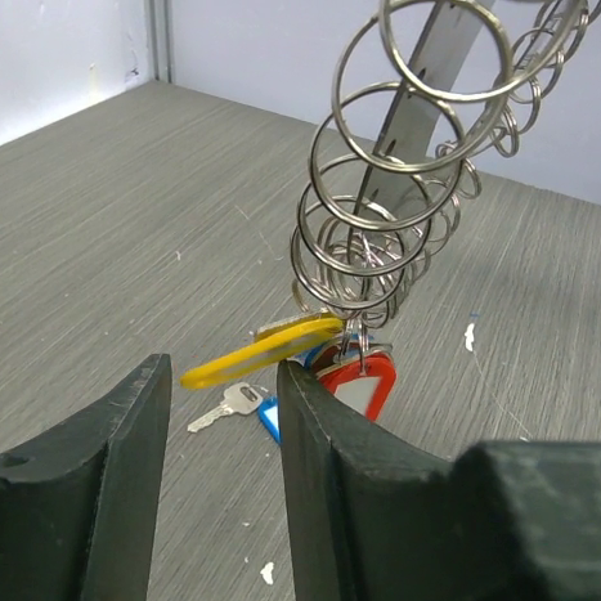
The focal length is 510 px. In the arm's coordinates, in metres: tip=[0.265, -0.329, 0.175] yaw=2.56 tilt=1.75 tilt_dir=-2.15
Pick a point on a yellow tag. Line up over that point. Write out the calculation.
Yellow tag: pixel (282, 344)
Going straight down, the gripper lands at: (225, 584)
Offset right in the picture: about 0.016 m
Offset up in the picture: about -0.010 m (measured in the arm's xy plane; from this camera angle, the point appears above the landing spot)
Picture right, in the arm's axes = (cos(yaw), sin(yaw)) = (cos(2.56), sin(2.56)) = (-0.836, 0.549)
Picture up, in the arm's axes = (-sin(yaw), cos(yaw)) = (-0.549, -0.836)
Move = offset right * picture right + offset up * picture up = 0.016 * (-0.836, 0.549) + (-0.010) * (-0.549, -0.836) = (-0.008, 0.017) m
Goal = tip + move = (0.265, -0.329) + (-0.008, 0.017) = (0.257, -0.312) m
Length of the move = sqrt((-0.008)^2 + 0.017^2) = 0.019 m
Lined up before moving (within 0.02 m)? 0.019 < 0.02, so yes
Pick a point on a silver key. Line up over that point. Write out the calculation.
Silver key: pixel (242, 399)
Going straight down, the gripper lands at: (225, 584)
Offset right in the picture: about 0.010 m
Offset up in the picture: about 0.114 m
Picture right, in the arm's axes = (cos(yaw), sin(yaw)) = (cos(2.56), sin(2.56)) = (-0.836, 0.549)
Picture up, in the arm's axes = (-sin(yaw), cos(yaw)) = (-0.549, -0.836)
Move = offset right * picture right + offset up * picture up = 0.010 * (-0.836, 0.549) + 0.114 * (-0.549, -0.836) = (-0.071, -0.090) m
Goal = tip + move = (0.265, -0.329) + (-0.071, -0.090) = (0.194, -0.419) m
Length of the move = sqrt((-0.071)^2 + (-0.090)^2) = 0.115 m
Lined up before moving (within 0.02 m)? 0.115 >= 0.02, so no
